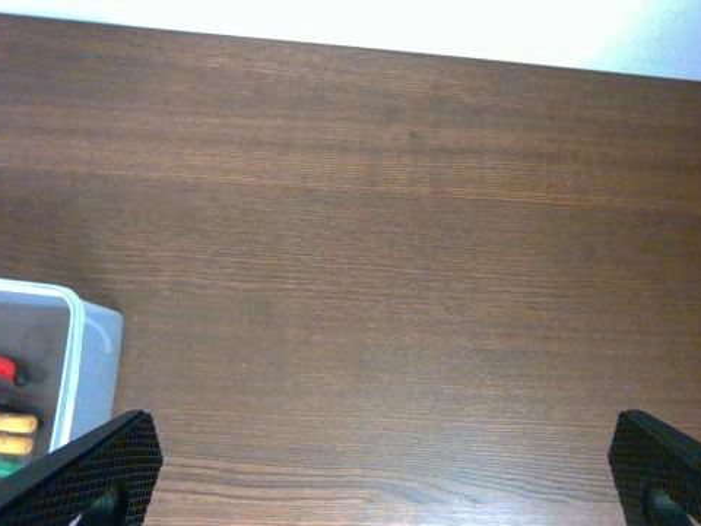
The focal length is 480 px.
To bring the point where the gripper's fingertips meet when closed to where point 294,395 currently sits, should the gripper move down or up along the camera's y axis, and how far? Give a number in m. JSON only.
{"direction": "down", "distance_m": 0.080}

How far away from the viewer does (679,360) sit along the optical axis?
434 mm

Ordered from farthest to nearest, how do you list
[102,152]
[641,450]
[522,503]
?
[102,152], [522,503], [641,450]

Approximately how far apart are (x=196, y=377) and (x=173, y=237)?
0.411ft

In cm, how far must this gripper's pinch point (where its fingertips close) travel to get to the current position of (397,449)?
34.2

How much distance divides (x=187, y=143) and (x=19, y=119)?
151 millimetres

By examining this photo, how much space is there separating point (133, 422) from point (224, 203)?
36.7 cm

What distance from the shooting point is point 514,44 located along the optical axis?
45.6 cm

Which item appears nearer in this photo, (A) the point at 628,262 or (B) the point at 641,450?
(B) the point at 641,450

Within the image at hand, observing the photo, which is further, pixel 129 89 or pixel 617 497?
pixel 129 89

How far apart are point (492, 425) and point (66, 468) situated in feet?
1.313

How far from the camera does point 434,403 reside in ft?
1.369

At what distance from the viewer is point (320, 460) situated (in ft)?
1.330

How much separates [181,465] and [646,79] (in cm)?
59.0

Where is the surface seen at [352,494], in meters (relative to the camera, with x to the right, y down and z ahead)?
(0.002, 0.196, 0.402)

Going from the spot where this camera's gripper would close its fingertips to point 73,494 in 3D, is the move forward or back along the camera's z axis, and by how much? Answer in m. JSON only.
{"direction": "back", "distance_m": 0.021}

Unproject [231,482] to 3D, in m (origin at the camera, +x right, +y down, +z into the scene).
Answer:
(-0.098, 0.183, 0.399)

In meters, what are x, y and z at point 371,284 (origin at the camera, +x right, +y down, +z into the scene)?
(0.020, 0.019, 0.433)

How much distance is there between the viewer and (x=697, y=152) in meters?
0.473

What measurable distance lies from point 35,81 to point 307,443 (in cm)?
41.3

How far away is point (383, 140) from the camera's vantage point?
0.458 m

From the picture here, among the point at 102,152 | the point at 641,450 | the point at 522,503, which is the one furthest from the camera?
the point at 102,152

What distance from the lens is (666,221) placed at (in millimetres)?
458

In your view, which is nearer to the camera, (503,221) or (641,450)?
(641,450)

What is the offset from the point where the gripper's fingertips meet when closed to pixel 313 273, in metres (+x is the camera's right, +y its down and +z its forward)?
(-0.038, -0.025, 0.338)

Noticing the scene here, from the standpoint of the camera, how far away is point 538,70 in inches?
18.88

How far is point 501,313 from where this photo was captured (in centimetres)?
43.4
